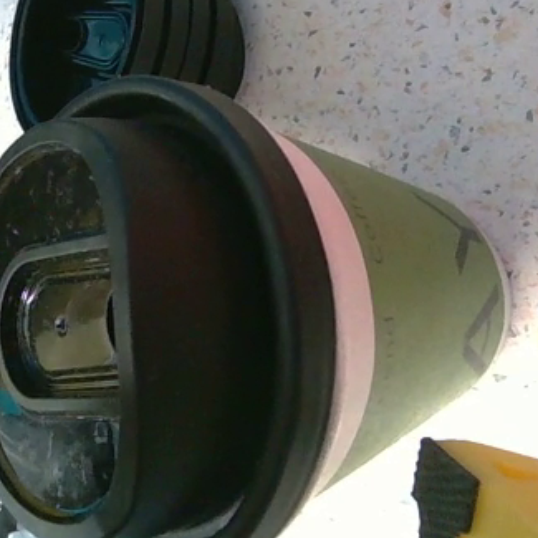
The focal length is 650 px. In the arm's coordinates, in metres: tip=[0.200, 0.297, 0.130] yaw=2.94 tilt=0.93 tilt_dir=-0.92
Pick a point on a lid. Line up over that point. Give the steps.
Lid: pixel (86, 33)
Spot straight below the gripper: (200, 472)
Gap right in the picture ≈ -0.138 m
Gap up in the picture ≈ 0.128 m
Picture right, in the arm's axes = (cos(yaw), sin(yaw)) = (cos(2.94), sin(2.94)) = (-0.980, 0.200)
Picture up, in the arm's axes = (-sin(yaw), cos(yaw)) = (-0.200, -0.980)
Move = gap right × picture right + gap up × picture up = -0.138 × (-0.980, 0.200) + 0.128 × (-0.200, -0.980) = (0.110, -0.153) m
New position = tip + move = (0.200, 0.297) + (0.110, -0.153) = (0.310, 0.144) m
Distance to move = √(0.110² + (-0.153)²) = 0.188 m
Lined up to begin with (within 0.02 m)? 0.188 ≥ 0.02, so no
